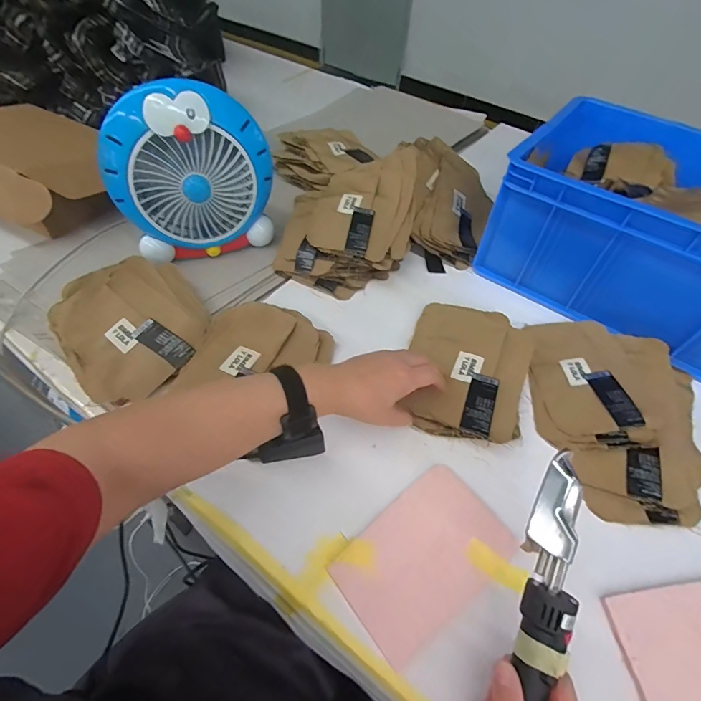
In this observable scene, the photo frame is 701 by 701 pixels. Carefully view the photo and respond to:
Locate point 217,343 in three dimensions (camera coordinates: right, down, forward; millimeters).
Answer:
(-182, -9, 548)

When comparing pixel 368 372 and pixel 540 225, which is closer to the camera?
pixel 368 372

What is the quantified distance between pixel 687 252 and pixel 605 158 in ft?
1.186

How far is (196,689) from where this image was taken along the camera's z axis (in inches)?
16.15

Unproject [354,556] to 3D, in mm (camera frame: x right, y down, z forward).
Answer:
(4, 212, 411)

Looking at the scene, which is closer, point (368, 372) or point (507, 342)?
point (368, 372)

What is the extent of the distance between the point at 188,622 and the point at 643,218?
75.9cm

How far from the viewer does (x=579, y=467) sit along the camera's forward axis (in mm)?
473

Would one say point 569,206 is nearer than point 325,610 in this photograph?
No

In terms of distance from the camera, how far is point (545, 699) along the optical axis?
0.304 m

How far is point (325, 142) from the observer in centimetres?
85.0

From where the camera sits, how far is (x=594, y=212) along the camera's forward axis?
1.767ft

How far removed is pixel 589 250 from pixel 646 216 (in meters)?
0.076

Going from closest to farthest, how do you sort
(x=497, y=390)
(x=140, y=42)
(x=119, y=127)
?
(x=497, y=390) < (x=119, y=127) < (x=140, y=42)

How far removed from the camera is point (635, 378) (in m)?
0.542

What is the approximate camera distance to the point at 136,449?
30.0cm

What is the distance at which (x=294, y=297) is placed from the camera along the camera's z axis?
65.6 centimetres

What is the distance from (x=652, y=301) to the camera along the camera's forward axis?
0.567 m

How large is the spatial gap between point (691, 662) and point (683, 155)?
0.808m

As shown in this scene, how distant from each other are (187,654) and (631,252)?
741mm

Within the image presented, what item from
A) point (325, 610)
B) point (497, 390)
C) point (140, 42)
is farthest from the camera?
point (140, 42)

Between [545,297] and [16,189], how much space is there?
100.5 centimetres

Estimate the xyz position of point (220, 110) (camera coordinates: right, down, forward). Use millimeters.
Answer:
(-190, -351, 585)
